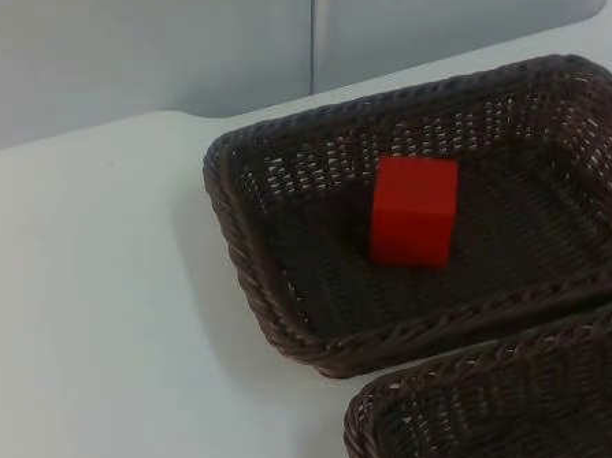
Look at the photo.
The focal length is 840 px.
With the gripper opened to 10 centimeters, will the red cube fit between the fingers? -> yes
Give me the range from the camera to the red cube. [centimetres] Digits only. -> 51.6
